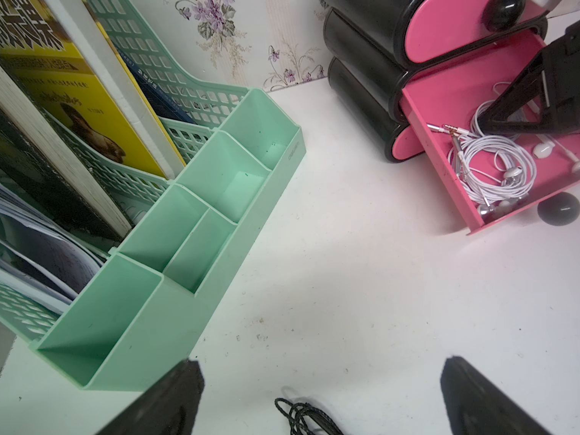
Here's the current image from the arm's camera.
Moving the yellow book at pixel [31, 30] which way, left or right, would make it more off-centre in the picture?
left
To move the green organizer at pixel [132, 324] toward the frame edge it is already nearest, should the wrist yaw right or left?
right
